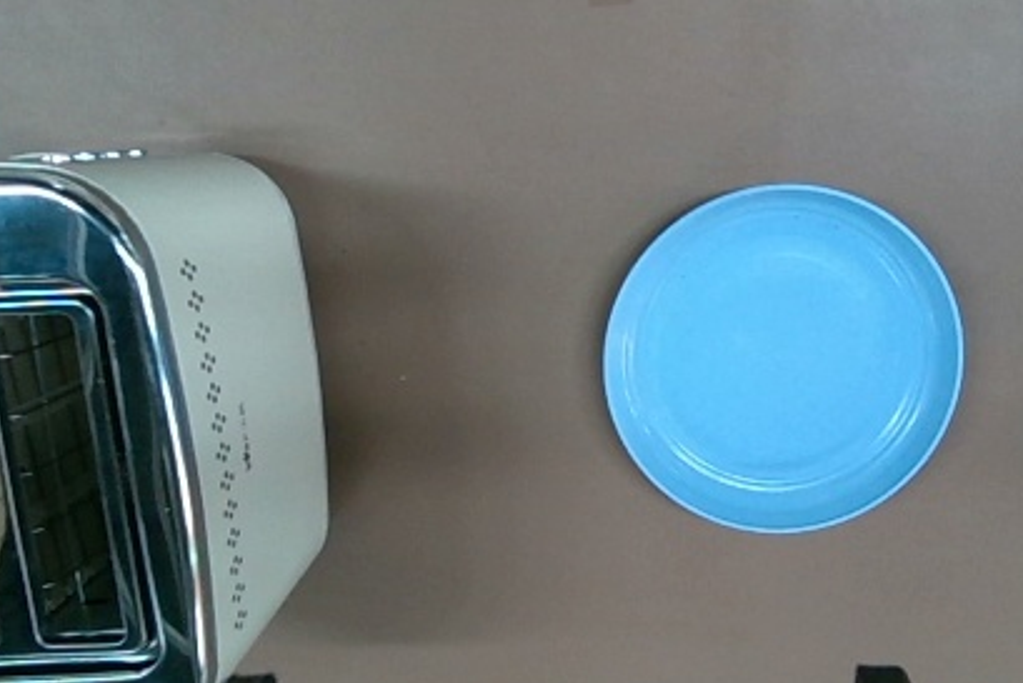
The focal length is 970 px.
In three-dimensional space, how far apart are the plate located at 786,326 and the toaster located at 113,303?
It's about 13 in.
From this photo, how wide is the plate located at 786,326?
8 in, roughly.
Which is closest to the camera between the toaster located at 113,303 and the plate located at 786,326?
The nearer one is the toaster.
